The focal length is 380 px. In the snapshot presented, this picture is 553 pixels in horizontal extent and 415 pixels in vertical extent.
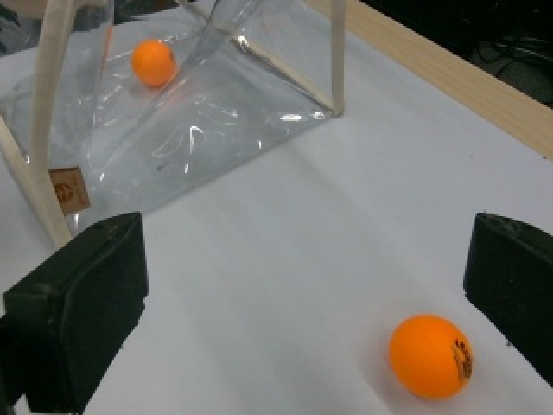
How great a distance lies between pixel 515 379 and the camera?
0.202m

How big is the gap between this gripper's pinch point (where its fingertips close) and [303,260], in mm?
137

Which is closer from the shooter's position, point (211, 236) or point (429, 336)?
point (429, 336)

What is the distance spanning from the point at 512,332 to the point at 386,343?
142 millimetres

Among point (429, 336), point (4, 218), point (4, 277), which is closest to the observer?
point (429, 336)

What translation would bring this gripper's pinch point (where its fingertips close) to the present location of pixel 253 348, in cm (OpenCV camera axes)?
(-2.1, 7.3, 9.9)

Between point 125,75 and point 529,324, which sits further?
point 125,75

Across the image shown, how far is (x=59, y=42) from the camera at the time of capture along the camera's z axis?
0.582ft

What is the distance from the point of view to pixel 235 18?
429mm

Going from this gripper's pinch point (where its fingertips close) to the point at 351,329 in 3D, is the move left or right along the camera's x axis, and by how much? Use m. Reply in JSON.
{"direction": "right", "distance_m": 0.036}

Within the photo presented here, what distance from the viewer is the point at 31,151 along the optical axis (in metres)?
0.209

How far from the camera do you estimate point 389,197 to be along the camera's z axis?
279 millimetres

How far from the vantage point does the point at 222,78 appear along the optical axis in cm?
36.9

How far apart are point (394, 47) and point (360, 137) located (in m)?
0.195

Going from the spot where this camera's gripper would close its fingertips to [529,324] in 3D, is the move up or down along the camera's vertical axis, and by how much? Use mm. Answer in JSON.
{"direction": "down", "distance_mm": 17}

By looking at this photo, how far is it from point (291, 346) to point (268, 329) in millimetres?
16

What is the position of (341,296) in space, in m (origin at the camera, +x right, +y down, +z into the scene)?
(0.040, 0.055, 0.231)

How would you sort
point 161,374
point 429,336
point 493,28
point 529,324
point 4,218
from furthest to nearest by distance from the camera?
point 493,28 → point 4,218 → point 161,374 → point 429,336 → point 529,324

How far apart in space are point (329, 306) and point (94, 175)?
20.3cm

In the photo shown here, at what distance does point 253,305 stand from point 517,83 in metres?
1.620

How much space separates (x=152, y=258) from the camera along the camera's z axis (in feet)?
0.808

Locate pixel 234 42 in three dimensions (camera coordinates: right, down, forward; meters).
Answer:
(-0.045, -0.178, 0.403)

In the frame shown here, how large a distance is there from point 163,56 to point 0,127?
15.0 cm

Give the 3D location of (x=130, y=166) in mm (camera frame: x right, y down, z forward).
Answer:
(-115, -32, 296)

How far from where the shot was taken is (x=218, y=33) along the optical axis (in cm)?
41.3

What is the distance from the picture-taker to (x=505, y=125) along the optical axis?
36.1 centimetres

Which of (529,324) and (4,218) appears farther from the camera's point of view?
(4,218)
